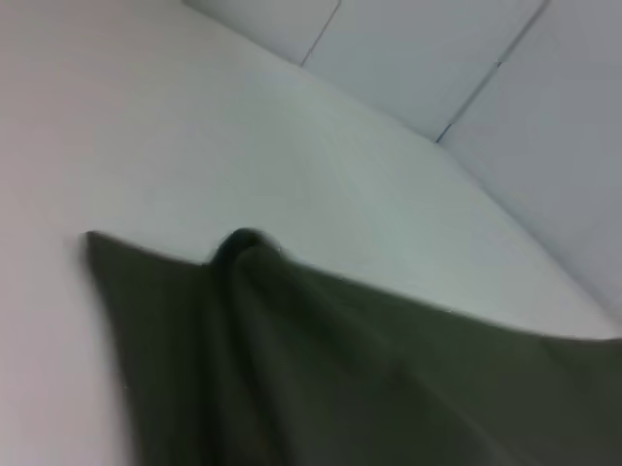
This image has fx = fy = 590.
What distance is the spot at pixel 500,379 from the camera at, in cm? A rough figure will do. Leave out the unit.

47

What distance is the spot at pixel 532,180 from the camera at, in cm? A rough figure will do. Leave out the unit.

109

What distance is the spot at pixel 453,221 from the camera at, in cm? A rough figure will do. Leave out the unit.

79

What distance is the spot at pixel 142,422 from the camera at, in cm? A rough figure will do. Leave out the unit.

23

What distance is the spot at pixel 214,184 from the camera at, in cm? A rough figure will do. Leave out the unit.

45

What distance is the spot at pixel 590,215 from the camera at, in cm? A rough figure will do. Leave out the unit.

99

